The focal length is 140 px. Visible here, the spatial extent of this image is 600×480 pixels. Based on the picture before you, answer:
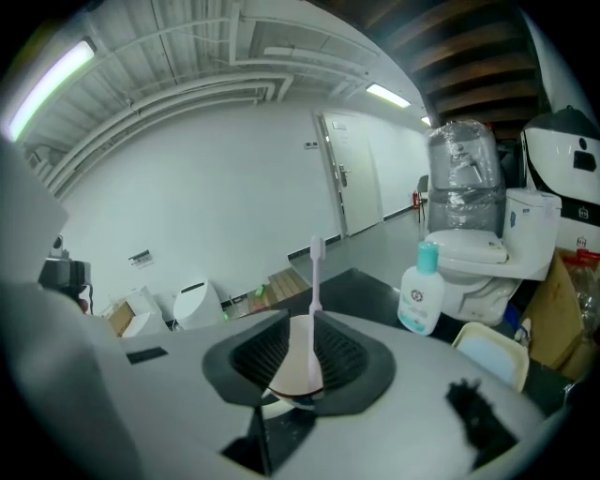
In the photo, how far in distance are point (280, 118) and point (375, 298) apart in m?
2.25

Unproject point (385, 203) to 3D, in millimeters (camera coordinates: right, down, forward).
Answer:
(1726, -731, 2602)

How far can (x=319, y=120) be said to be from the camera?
1.77 metres

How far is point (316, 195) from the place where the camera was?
198.0cm

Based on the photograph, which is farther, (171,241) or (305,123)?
(305,123)

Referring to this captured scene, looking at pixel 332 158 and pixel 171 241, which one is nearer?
pixel 171 241

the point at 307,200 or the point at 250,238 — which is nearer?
the point at 250,238

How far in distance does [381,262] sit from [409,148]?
11.181 ft

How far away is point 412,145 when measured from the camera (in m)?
2.77

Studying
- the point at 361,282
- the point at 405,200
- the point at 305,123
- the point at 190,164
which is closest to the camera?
the point at 361,282

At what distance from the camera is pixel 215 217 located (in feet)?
4.99

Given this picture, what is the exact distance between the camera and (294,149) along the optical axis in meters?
1.74

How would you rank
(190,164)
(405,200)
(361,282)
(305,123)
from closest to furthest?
(361,282), (190,164), (305,123), (405,200)

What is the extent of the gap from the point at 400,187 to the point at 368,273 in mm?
2596

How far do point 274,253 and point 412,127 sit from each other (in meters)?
4.94

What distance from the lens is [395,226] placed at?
229.1cm

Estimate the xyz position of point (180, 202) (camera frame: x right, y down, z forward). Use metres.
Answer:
(-1.406, -0.428, 1.333)

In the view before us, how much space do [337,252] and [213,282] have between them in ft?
5.57

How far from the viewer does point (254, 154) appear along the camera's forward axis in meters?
1.56

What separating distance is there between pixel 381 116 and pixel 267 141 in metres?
2.64

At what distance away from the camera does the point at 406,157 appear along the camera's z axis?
2.70 metres

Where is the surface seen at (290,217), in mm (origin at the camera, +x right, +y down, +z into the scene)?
(-149, -305, 1889)

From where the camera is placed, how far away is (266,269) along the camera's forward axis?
1.89 m
